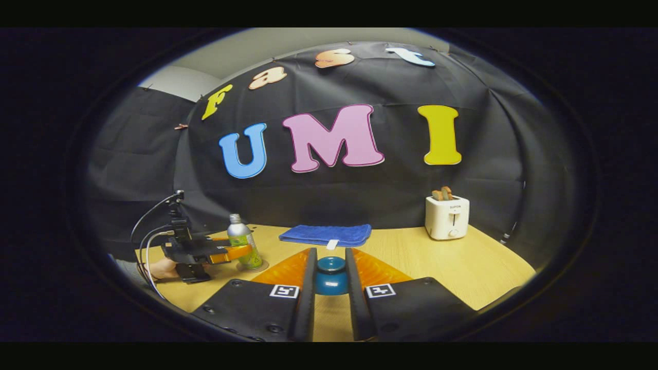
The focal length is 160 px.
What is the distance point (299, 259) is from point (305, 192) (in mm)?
505

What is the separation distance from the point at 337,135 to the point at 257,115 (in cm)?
38.9

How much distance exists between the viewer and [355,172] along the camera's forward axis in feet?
1.719

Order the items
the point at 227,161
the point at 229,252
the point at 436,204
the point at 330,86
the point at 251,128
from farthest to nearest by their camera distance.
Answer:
1. the point at 227,161
2. the point at 251,128
3. the point at 330,86
4. the point at 436,204
5. the point at 229,252

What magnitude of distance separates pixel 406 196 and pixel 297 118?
0.508 metres

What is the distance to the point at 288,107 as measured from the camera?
1.608 ft

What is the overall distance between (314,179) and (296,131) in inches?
8.74

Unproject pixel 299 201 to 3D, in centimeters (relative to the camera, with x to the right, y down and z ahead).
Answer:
(-12.3, 1.8, 63.9)

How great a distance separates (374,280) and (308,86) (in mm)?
655

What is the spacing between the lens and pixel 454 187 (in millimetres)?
404

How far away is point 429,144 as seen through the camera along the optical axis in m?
0.390

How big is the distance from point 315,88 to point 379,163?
0.400m

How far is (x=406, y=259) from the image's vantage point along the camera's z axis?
12.92 inches

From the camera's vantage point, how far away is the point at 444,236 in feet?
1.125

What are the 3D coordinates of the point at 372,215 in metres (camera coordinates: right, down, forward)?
(0.164, 0.078, 0.568)

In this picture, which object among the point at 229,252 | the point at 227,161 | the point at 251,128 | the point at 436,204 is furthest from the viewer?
the point at 227,161

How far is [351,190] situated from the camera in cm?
55.6

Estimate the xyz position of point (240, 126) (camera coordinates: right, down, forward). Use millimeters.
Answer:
(-435, -392, 581)

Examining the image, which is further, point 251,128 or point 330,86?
point 251,128

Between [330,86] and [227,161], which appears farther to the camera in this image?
[227,161]

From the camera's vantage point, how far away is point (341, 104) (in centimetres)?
43.7

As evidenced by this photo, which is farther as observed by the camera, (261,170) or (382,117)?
(261,170)

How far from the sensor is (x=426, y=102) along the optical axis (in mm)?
326
